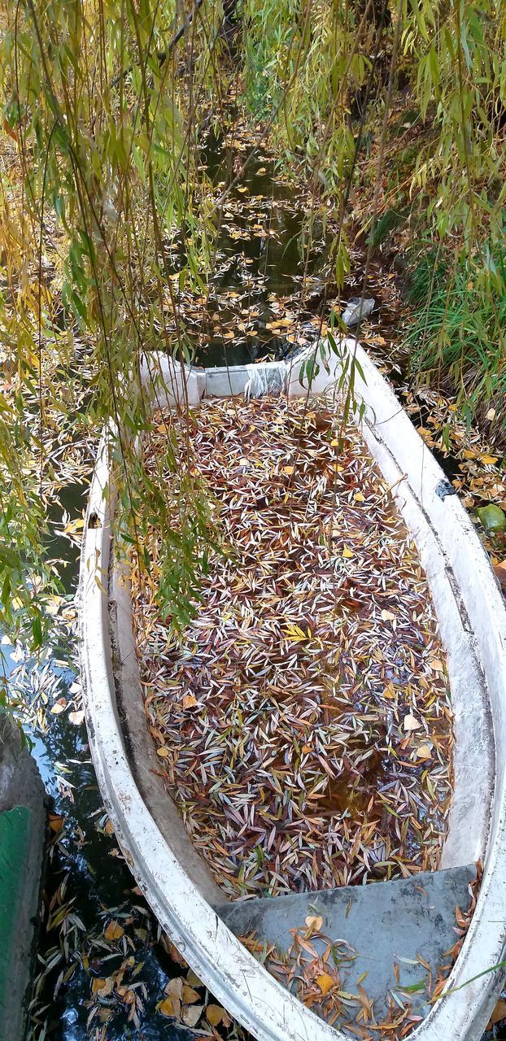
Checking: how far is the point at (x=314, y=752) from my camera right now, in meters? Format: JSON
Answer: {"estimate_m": 2.165}
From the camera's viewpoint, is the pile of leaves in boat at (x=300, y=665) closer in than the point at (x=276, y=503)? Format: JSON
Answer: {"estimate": true}
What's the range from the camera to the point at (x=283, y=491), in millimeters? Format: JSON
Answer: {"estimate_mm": 2883}
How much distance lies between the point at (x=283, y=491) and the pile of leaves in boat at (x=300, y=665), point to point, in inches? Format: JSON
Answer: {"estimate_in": 30.4}
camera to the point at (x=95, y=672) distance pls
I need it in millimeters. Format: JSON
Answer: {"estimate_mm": 1956}
